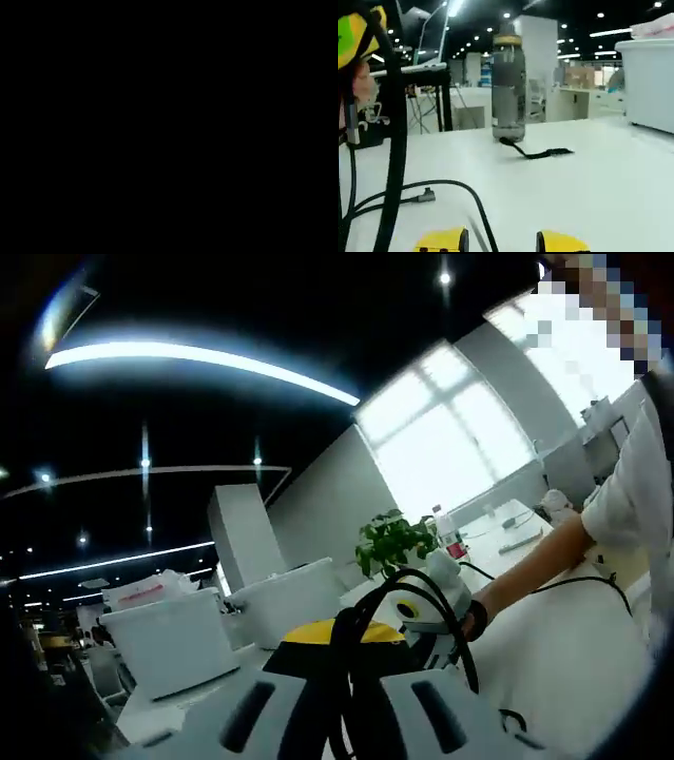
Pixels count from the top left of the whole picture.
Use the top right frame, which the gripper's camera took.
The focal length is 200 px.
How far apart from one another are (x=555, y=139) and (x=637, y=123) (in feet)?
1.175

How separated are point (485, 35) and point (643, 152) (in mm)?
5583

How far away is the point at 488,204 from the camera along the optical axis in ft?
0.678

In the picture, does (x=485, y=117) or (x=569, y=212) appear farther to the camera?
(x=485, y=117)

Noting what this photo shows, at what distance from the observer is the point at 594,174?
0.271m

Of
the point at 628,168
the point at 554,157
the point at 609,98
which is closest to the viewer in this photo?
the point at 628,168

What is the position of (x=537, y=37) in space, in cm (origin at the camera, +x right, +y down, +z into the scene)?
(82.0, -229.7, 490.6)

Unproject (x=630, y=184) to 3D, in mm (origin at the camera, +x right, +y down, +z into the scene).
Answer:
(168, 78, 230)

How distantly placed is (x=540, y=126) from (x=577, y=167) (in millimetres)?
299

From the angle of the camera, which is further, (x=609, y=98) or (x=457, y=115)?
(x=609, y=98)

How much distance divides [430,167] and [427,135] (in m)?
0.209

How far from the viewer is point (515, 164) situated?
0.315m

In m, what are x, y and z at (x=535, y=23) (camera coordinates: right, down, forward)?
(0.752, -2.704, 4.841)

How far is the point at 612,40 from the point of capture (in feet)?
16.645

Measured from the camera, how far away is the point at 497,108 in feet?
1.390

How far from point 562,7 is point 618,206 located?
206.99 inches

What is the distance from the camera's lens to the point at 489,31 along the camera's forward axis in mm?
5228

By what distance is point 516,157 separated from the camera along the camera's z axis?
0.345 meters

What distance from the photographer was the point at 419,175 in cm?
27.0

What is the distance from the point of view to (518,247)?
142mm

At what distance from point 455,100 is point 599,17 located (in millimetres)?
4644

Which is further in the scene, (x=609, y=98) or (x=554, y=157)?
(x=609, y=98)

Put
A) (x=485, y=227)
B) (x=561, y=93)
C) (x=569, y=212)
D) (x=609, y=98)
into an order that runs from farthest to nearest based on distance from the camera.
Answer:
(x=561, y=93) → (x=609, y=98) → (x=569, y=212) → (x=485, y=227)
